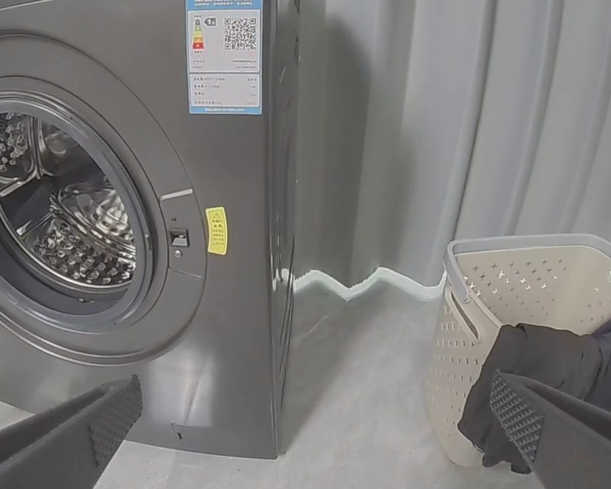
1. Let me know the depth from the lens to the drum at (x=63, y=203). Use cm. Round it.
71 cm, roughly.
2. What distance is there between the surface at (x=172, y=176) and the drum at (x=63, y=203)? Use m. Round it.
About 0.52 m apart.
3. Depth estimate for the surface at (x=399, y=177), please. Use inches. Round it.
Somewhere near 38 in.
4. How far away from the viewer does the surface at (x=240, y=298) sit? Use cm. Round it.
43 cm.
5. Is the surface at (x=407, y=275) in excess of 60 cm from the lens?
yep
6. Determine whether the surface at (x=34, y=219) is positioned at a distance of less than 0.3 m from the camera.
nope
